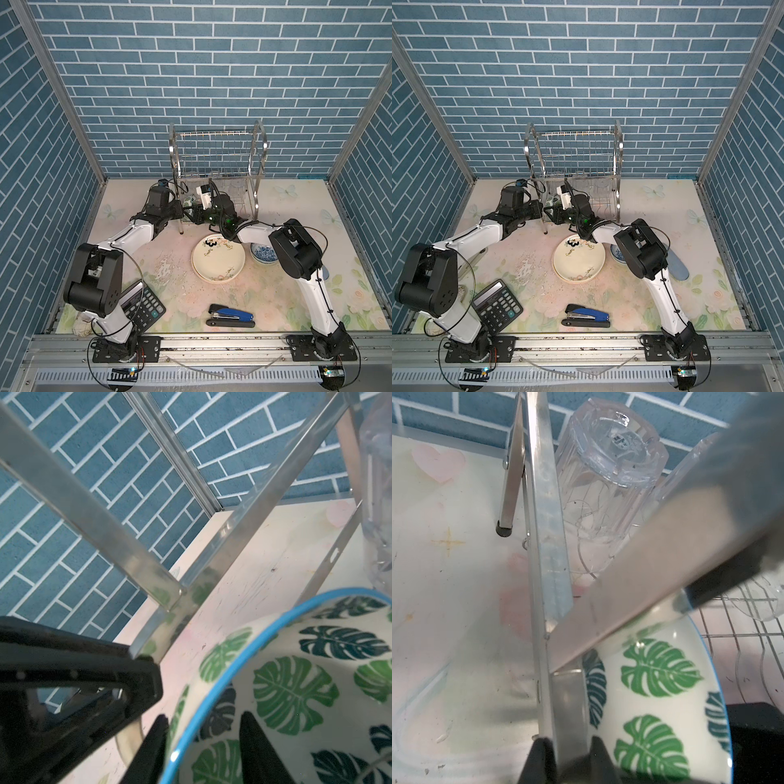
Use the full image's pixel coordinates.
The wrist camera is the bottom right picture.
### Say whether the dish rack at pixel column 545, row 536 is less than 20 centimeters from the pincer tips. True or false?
true

